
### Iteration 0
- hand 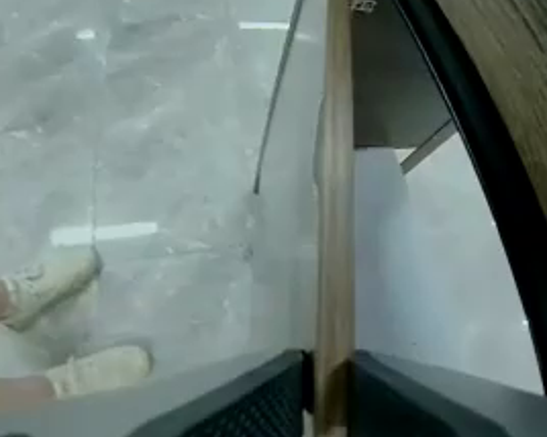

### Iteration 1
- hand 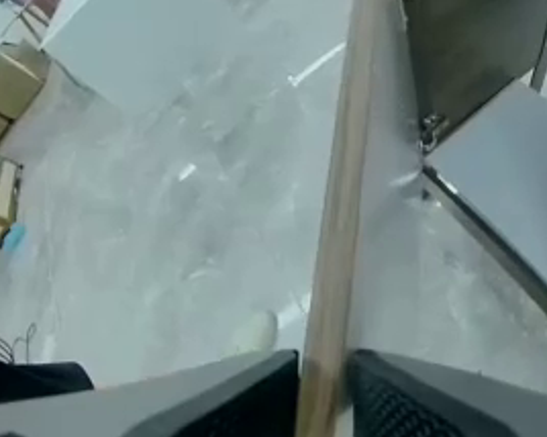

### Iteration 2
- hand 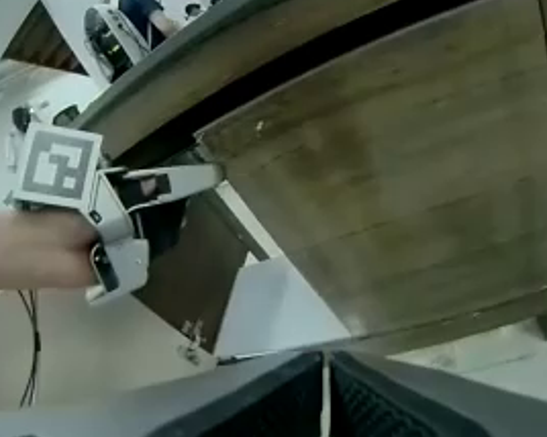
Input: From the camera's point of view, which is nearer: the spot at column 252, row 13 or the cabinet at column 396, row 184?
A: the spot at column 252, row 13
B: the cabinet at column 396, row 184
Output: A: the spot at column 252, row 13
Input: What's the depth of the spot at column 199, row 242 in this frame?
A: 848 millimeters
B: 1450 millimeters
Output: A: 848 millimeters
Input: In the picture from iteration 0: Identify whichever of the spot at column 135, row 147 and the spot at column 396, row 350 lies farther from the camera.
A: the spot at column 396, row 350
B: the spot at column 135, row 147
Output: B: the spot at column 135, row 147
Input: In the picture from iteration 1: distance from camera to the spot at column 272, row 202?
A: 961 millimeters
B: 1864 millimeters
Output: A: 961 millimeters
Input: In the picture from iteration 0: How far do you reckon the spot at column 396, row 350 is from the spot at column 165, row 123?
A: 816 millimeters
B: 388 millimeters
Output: A: 816 millimeters
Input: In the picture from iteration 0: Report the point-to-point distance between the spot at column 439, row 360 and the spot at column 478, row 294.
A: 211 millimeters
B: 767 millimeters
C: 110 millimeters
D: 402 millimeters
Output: D: 402 millimeters
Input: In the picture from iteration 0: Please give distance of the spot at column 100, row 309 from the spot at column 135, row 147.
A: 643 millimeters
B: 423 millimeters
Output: B: 423 millimeters
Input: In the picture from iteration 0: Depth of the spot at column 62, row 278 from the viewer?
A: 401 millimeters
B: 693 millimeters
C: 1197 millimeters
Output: B: 693 millimeters
